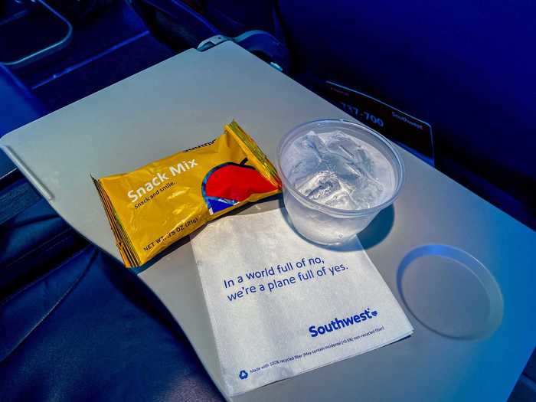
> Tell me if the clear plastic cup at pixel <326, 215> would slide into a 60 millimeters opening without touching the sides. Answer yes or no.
No.
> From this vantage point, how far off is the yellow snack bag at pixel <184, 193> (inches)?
13.0
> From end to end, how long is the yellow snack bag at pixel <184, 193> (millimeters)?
123
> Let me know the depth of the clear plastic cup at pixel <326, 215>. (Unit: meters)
0.303
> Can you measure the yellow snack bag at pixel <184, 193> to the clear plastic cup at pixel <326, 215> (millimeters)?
103
